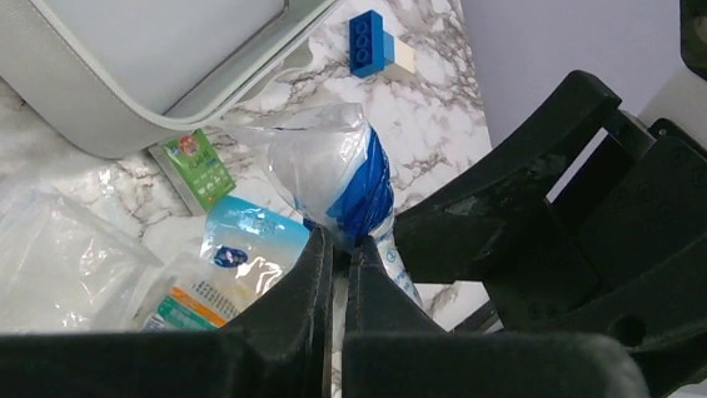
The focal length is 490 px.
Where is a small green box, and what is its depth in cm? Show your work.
Position in the image: (188, 159)
Opposite edges: (173, 183), (216, 154)
Size in the image = sqrt((216 - 173)^2 + (183 - 154)^2) = 52 px
True size ≈ 3.7 cm
Depth = focal length * true size / size in the image = 490 * 3.7 / 52 = 34.9 cm
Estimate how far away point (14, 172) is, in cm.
27.0
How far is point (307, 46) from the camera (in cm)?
38.7
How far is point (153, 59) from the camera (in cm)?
34.0
